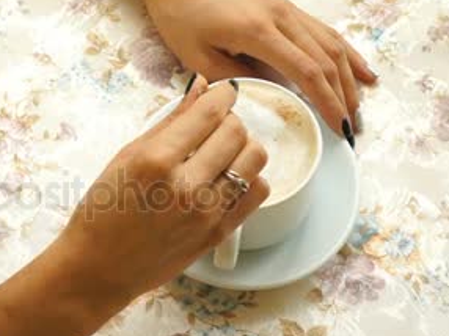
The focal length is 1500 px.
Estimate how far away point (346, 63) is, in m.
0.955
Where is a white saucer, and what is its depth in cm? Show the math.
Pixel: (302, 239)
Endpoints: (226, 288), (355, 171)
Size in the image = √((355 − 226)² + (288 − 171)²) = 174 px
True size ≈ 10.5 cm
Depth = focal length × true size / size in the image = 1500 × 10.5 / 174 = 90.5 cm
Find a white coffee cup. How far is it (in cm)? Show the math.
Pixel: (277, 167)
Endpoints: (262, 247), (286, 88)
Size in the image = √((286 − 262)² + (247 − 88)²) = 161 px
True size ≈ 9.6 cm
Depth = focal length × true size / size in the image = 1500 × 9.6 / 161 = 89.4 cm
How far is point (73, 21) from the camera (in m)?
1.006
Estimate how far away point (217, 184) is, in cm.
85.6
